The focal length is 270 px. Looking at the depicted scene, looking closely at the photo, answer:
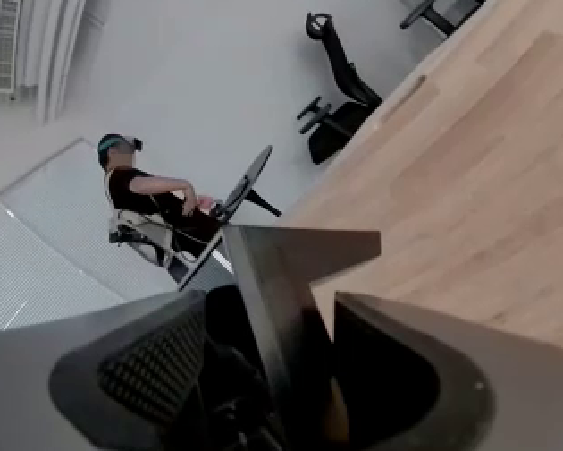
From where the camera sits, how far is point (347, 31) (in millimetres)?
1495

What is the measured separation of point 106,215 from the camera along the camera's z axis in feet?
6.899

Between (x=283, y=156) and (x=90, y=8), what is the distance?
2.239 metres

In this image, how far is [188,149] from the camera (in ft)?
7.476

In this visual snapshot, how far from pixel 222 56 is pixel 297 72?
1.941 feet

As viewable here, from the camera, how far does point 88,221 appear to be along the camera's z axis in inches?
78.17

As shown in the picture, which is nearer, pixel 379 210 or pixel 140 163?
pixel 379 210

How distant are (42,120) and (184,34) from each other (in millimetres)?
1664

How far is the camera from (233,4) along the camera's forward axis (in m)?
1.473

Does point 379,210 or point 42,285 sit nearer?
point 379,210

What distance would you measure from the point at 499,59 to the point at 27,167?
114.62 inches

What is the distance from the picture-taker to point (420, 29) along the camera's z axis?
138.8 cm

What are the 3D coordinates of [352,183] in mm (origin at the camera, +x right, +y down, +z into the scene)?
(110, -62, 404)

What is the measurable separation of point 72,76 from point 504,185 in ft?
10.738

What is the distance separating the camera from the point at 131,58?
1817mm

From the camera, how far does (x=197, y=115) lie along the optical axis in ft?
6.758

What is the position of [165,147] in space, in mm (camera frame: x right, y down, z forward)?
(-1089, -695, 2309)

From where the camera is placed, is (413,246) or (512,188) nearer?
(512,188)

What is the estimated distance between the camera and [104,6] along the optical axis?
1540 mm

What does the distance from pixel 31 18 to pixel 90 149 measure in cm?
132.3

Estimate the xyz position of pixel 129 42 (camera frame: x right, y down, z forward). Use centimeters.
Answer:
(-129.6, -149.1, 172.6)

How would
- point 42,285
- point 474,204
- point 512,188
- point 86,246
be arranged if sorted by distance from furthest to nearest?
point 86,246 > point 42,285 > point 474,204 > point 512,188

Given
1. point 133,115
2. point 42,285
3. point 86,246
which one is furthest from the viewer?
point 133,115
